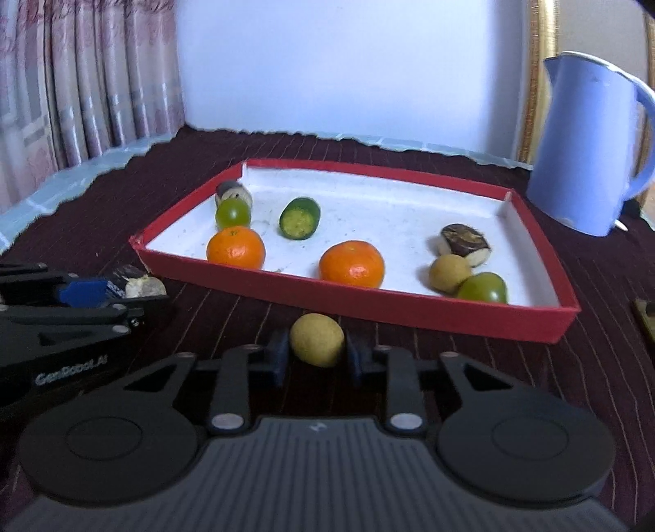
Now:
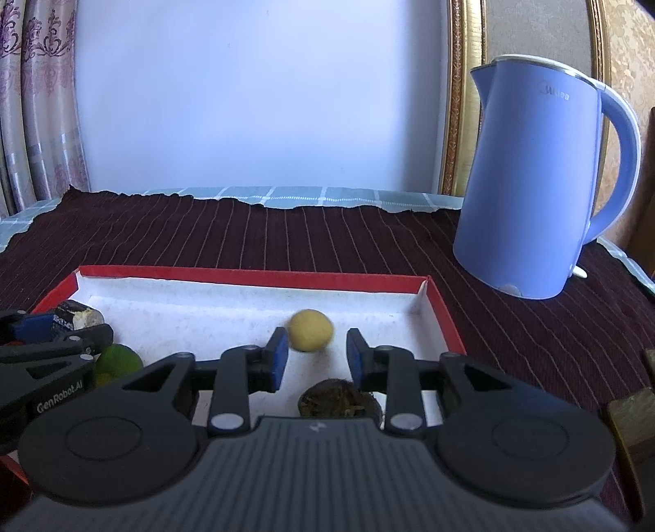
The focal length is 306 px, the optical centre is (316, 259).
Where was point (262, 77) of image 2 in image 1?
[367, 47]
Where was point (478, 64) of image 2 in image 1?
[551, 54]
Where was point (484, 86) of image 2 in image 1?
[552, 73]
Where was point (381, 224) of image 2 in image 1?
[474, 168]
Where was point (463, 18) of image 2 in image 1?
[540, 17]
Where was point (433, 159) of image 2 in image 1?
[512, 134]
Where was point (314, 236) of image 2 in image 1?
[424, 169]
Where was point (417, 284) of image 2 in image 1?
[503, 193]
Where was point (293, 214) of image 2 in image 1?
[405, 154]
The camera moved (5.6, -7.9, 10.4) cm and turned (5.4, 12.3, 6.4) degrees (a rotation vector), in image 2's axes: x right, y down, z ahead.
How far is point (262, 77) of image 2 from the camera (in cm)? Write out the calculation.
Same point in image 1: (367, 47)
Lens distortion: too large to triangulate
Depth ≈ 65.9 cm
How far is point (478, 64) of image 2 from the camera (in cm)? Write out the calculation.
Same point in image 1: (551, 54)
Lens distortion: too large to triangulate
Depth ≈ 44.8 cm
